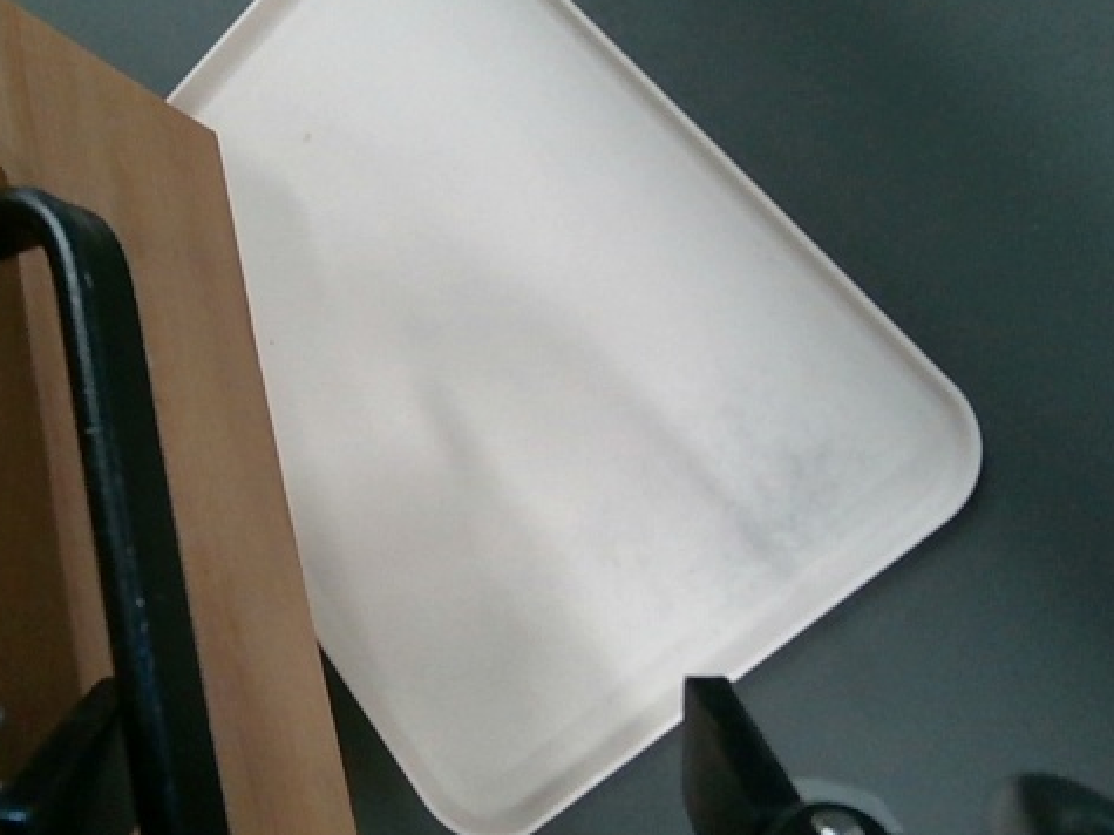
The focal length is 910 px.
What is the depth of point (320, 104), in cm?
44.2
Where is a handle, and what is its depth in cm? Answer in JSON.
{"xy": [134, 568], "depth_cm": 13.9}
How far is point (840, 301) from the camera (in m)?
0.351
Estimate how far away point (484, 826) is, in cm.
37.8
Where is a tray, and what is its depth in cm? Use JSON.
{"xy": [594, 456], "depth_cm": 38.0}
